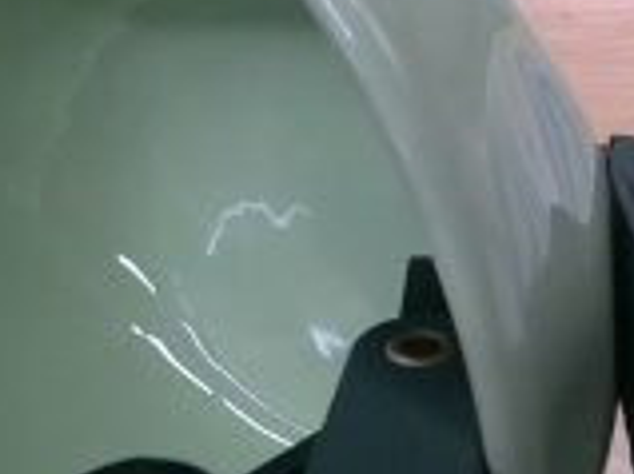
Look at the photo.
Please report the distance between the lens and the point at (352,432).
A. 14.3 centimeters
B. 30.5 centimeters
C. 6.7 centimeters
C. 6.7 centimeters
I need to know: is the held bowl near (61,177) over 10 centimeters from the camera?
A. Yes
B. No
A. Yes
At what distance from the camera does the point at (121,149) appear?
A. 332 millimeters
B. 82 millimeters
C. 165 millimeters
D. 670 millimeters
C. 165 millimeters
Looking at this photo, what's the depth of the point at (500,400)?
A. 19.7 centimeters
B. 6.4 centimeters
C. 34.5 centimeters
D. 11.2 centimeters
B. 6.4 centimeters
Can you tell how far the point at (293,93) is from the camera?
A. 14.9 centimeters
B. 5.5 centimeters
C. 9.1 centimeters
A. 14.9 centimeters
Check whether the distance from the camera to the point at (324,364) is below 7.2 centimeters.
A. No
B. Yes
A. No
